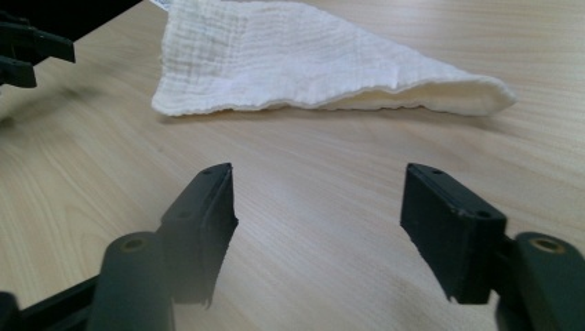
The depth of pixel x=138, y=191 is 22.2 cm.
From the lens, the cloth at pixel x=304, y=58 is about 26.1 cm away.
Of pixel x=511, y=151 and pixel x=69, y=181, the one farther from the camera is pixel x=69, y=181.
Of pixel x=491, y=66 and pixel x=562, y=186, the camera is closer to pixel x=562, y=186.
Comparing pixel x=64, y=202 with pixel x=14, y=122, the object at greater depth is pixel x=14, y=122.
Pixel x=491, y=66 lies at a distance from the cloth at pixel x=304, y=58 of about 14.2 cm.
The distance of pixel x=14, y=122 from pixel x=138, y=191 is about 27.3 cm.
